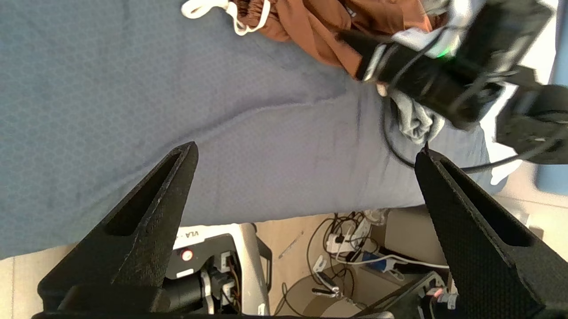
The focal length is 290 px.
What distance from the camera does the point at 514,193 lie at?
50.57 inches

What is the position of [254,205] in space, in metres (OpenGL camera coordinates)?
(-0.041, -0.056, -0.392)

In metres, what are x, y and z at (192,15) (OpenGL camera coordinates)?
(-0.093, 0.150, -0.286)

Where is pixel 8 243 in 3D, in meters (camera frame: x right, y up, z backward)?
(-0.221, -0.063, -0.227)

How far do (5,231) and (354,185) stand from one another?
468 mm

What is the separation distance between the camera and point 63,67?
225 millimetres

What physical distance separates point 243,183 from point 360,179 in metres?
0.27

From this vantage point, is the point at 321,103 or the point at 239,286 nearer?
the point at 321,103

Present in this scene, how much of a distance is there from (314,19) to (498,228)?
1.057 ft

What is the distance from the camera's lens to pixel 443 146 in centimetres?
77.5

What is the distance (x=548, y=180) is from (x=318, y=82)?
4.339 feet

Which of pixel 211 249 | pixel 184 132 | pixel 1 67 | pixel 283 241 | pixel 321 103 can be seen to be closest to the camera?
pixel 1 67

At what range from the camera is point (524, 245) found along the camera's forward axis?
0.08m

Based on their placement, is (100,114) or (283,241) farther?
(283,241)

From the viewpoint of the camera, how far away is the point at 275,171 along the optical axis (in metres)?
0.40

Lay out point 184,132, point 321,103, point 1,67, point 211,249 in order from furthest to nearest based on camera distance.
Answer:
point 211,249
point 321,103
point 184,132
point 1,67

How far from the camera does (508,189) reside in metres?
1.29

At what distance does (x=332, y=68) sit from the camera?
0.44 metres

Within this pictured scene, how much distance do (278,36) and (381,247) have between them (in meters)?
1.32

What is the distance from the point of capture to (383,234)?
142.0 centimetres

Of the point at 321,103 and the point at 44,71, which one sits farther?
the point at 321,103

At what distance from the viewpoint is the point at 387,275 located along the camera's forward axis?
1330 millimetres

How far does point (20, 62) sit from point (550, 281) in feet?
1.01
